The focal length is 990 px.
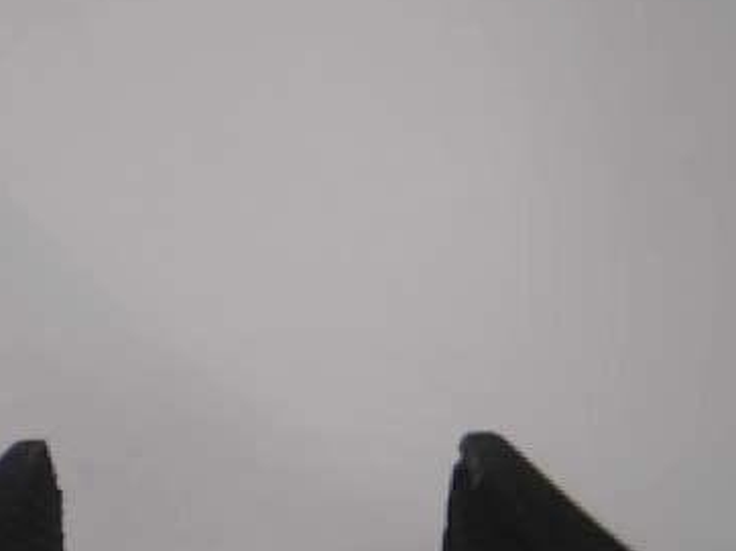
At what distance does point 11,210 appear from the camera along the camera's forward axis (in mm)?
374

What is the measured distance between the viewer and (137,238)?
38.3 cm

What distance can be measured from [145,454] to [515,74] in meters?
0.219

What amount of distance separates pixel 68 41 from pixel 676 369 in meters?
0.280

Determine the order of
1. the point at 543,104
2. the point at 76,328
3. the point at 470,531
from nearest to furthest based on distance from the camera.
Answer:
1. the point at 470,531
2. the point at 76,328
3. the point at 543,104

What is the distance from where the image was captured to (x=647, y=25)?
44.9cm

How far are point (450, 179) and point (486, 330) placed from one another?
63 millimetres

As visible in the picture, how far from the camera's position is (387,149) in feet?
1.355

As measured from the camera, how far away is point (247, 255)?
39.2cm

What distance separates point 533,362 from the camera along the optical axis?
1.351ft

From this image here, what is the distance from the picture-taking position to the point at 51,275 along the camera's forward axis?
1.225 feet

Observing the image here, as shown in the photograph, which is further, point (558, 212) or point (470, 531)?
point (558, 212)

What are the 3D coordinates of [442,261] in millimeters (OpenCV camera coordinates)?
(30, -6, 410)

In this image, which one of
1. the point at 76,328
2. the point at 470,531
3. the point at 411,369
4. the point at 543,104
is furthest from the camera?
the point at 543,104

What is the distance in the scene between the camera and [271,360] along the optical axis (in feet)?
1.271

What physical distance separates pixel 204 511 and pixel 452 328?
4.77 inches

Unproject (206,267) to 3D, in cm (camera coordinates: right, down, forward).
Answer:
(-6.3, -0.3, 38.8)

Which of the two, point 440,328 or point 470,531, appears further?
point 440,328

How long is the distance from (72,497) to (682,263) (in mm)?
264

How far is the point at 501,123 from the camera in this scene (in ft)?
1.398

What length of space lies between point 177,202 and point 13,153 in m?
0.067

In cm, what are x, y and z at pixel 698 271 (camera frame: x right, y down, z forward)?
(13.6, -0.2, 43.4)

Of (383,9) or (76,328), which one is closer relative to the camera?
(76,328)
